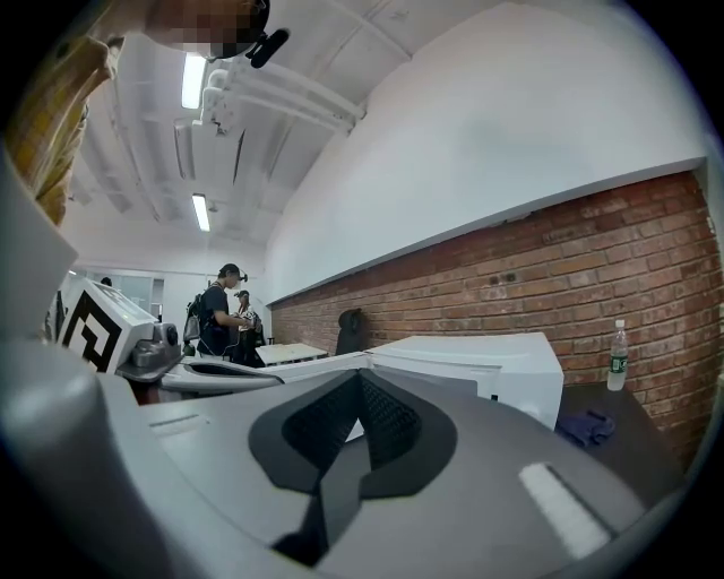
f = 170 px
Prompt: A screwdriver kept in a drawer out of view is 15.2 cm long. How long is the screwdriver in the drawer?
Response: 15.2 cm

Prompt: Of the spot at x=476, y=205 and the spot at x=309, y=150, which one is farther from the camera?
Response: Depth comparison of the spot at x=309, y=150 and the spot at x=476, y=205: the farther is the spot at x=309, y=150.

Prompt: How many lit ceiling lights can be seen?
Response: There are two lit ceiling lights.

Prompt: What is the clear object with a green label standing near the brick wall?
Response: A plastic bottle

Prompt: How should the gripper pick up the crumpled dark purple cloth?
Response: Pinch a raised fold and lift

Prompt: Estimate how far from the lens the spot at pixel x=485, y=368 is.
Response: From the lens, the spot at pixel x=485, y=368 is about 0.24 metres away.

